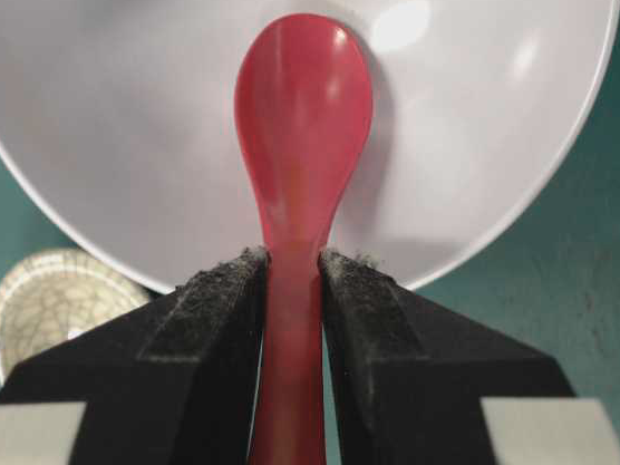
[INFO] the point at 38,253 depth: 9.6 in
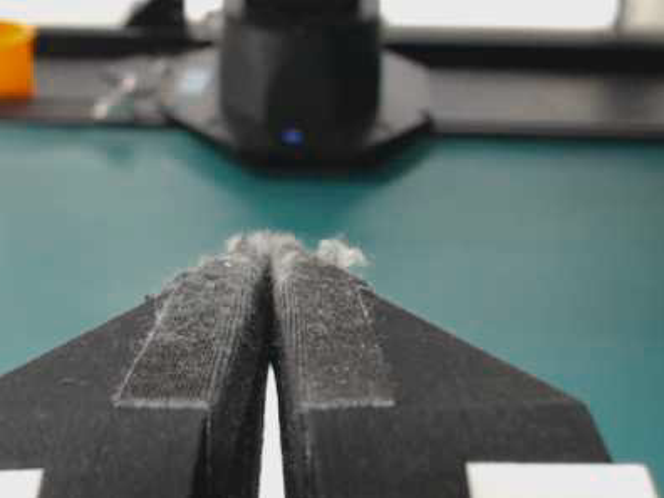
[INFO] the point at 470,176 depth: 31.0 in
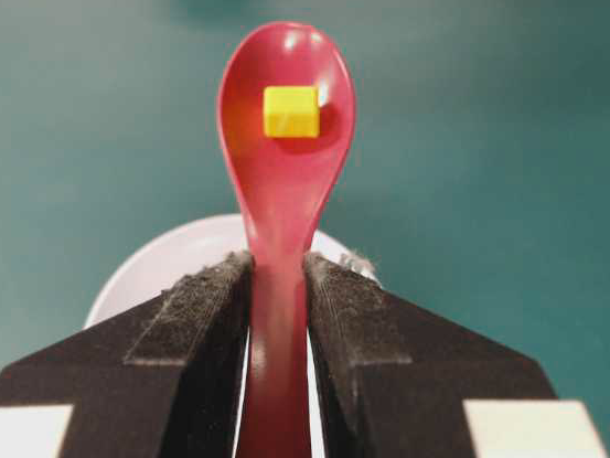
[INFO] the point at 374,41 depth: 20.4 in
